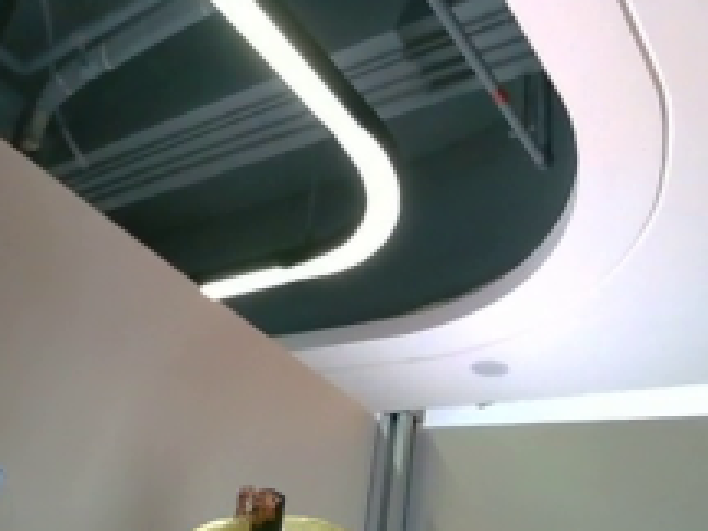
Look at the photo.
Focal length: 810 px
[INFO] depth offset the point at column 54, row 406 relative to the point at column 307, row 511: -0.20 meters
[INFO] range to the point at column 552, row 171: 2.60 meters
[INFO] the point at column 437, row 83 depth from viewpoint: 2.39 meters
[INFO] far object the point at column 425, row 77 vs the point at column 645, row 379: the point at column 645, row 379
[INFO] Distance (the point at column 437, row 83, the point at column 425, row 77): 0.04 meters
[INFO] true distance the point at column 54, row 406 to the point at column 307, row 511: 0.27 meters
